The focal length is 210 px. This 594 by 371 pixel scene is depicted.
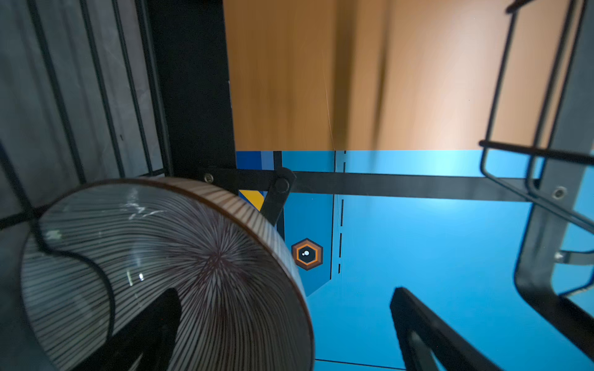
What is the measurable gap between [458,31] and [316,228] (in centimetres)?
24.5

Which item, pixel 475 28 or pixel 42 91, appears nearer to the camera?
pixel 42 91

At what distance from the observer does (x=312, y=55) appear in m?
0.220

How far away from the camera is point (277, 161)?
0.259 m

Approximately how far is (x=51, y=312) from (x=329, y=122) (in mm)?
237

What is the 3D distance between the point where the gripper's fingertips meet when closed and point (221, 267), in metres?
0.052

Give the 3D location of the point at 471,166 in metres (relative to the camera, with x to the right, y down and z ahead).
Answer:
(0.205, -0.014, 0.235)

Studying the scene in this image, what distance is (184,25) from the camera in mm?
113

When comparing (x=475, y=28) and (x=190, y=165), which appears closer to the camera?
(x=190, y=165)

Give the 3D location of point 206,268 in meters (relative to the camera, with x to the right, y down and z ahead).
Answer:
(-0.051, 0.051, 0.127)

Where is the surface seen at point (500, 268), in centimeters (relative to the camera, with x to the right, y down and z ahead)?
(26.6, 10.5, 26.2)

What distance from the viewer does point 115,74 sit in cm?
11.9

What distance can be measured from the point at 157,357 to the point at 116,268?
1.96 inches

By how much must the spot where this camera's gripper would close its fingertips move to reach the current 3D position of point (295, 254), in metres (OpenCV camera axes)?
(0.009, 0.047, 0.197)

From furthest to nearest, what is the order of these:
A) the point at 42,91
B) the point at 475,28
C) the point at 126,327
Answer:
the point at 475,28
the point at 42,91
the point at 126,327

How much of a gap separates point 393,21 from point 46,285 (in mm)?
298

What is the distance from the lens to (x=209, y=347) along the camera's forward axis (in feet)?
0.380

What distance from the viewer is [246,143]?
0.256 metres

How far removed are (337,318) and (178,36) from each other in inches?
14.20

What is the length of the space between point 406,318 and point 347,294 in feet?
0.780

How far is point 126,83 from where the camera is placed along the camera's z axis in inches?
4.87

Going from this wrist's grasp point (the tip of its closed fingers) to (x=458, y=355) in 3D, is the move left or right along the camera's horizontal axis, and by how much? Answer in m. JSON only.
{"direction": "right", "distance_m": 0.052}

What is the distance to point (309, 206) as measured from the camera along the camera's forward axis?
0.884 ft

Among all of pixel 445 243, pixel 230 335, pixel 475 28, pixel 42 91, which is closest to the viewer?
pixel 42 91

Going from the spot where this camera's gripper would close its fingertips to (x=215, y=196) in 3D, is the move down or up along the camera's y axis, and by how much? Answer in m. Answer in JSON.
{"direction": "up", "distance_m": 0.045}

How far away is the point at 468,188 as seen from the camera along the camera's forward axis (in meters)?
0.110

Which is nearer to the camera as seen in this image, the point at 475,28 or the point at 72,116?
the point at 72,116
